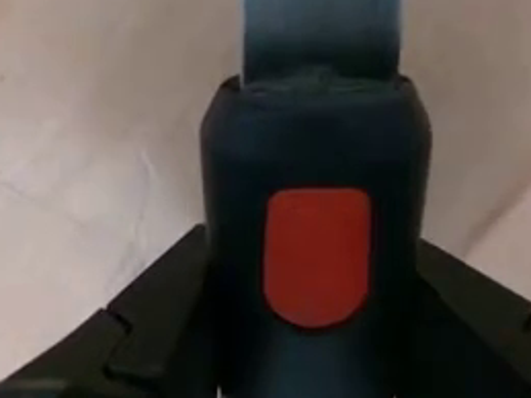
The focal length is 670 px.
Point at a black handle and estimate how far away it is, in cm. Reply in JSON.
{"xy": [314, 142], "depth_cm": 7.0}
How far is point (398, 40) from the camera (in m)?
0.074
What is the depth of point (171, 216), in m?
0.115
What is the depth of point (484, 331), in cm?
6.8
